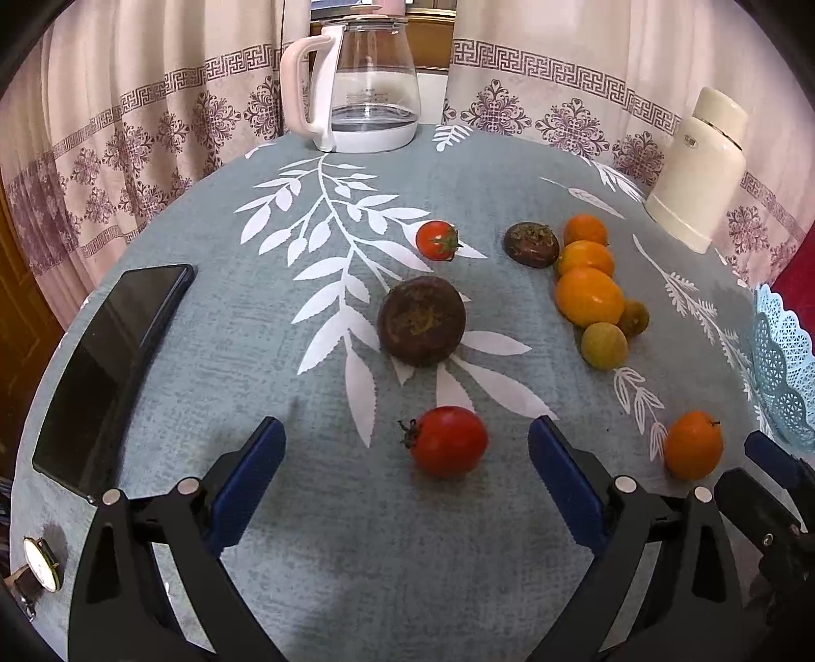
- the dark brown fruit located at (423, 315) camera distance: 14.1 cm
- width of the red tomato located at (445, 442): 2.8 cm
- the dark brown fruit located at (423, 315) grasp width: 4.0 cm
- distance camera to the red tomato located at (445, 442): 10.4 cm
